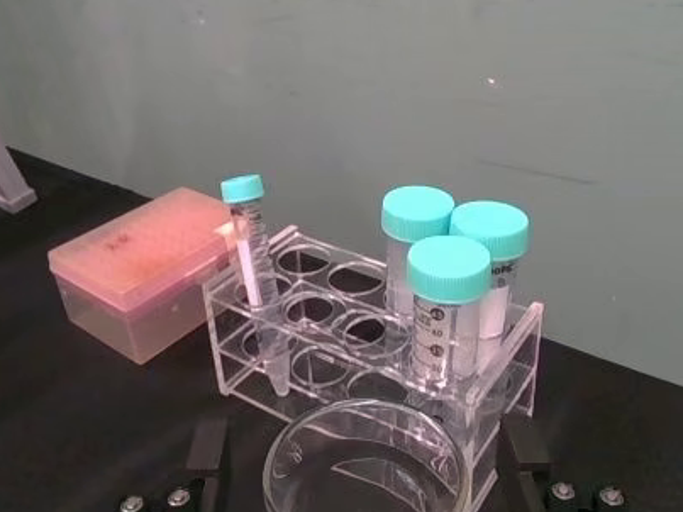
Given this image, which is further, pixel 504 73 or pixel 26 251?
pixel 504 73

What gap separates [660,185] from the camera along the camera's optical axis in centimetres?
61.0

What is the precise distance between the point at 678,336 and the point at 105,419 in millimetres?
552

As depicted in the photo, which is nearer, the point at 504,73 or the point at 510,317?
the point at 510,317

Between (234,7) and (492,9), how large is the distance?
34.0 cm

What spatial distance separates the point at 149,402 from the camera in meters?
0.383

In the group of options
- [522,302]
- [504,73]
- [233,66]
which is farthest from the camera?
[233,66]

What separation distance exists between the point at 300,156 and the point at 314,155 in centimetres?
2.4

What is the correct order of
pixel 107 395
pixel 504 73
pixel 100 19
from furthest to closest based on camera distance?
pixel 100 19
pixel 504 73
pixel 107 395

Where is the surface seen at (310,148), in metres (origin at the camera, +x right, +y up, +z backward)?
(-0.039, 0.138, -0.841)

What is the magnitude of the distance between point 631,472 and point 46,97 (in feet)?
3.730

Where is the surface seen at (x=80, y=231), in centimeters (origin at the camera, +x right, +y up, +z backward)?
(-21.8, 2.1, -54.9)

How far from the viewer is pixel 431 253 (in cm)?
27.5

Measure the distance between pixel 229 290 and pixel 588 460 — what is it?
19.9cm

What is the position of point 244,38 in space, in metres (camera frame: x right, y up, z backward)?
(-0.121, 0.274, -0.814)

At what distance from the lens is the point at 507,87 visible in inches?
25.48

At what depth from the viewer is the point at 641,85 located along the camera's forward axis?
576 mm

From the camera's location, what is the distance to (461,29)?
0.644 meters

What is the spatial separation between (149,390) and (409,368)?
16.8 cm

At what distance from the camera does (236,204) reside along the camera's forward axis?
0.337m

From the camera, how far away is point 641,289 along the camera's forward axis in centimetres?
67.3

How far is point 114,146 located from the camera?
1109mm

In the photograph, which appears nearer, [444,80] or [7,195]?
[7,195]
